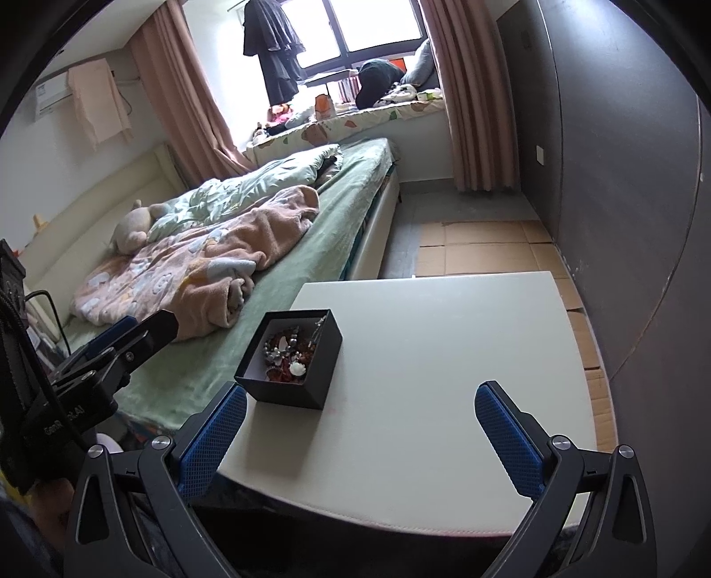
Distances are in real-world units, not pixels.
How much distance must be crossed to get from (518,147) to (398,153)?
0.81 metres

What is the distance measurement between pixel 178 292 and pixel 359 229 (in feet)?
1.93

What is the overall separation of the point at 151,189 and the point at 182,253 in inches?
77.59

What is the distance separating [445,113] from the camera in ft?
4.40

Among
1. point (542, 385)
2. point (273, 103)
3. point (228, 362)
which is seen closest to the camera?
point (542, 385)

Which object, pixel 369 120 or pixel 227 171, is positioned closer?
pixel 369 120

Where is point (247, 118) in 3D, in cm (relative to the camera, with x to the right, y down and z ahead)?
(-100.3, -167.7, 187.3)

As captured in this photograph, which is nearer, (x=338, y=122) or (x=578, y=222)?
(x=578, y=222)

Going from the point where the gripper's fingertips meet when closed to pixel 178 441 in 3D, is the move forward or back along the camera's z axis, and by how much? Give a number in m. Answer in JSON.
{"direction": "back", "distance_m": 0.061}

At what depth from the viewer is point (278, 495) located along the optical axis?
0.24m

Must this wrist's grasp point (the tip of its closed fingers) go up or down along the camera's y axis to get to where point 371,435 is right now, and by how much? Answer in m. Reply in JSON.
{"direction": "down", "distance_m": 0.106}

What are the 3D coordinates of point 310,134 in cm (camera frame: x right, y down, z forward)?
(-34.4, -120.2, 163.1)

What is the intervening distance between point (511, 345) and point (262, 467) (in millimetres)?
338

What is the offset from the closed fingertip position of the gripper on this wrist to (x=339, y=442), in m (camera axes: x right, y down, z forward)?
(-0.023, 0.115, 0.149)

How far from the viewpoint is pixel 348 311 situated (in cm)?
43.4

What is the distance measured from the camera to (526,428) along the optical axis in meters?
0.07

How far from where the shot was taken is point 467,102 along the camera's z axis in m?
1.14

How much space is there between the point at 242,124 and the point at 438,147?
1.65m

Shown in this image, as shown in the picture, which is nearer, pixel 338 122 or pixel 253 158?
pixel 338 122

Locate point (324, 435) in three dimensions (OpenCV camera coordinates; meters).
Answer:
(-0.041, 0.149, 0.290)

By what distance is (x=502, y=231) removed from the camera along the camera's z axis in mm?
1237

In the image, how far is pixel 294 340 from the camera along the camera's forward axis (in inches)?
13.82

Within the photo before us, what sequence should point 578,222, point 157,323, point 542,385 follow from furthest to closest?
1. point 578,222
2. point 542,385
3. point 157,323

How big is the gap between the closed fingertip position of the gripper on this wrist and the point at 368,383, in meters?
0.21

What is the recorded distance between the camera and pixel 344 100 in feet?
6.57

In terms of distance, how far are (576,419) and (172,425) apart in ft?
1.81

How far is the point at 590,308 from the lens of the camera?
2.354ft
